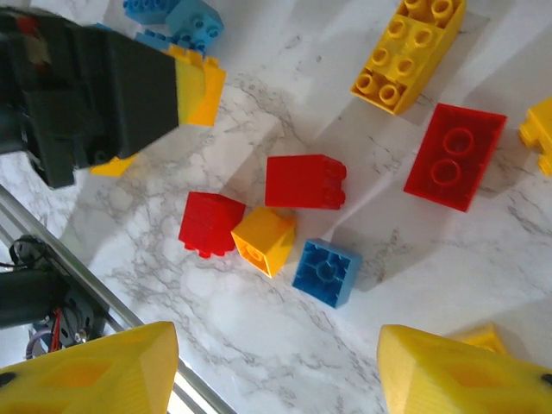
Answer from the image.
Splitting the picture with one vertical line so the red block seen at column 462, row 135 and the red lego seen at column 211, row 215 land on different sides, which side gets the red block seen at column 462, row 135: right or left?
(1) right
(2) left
1
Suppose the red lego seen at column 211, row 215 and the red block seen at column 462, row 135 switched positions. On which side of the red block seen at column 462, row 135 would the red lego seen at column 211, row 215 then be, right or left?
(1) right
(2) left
1
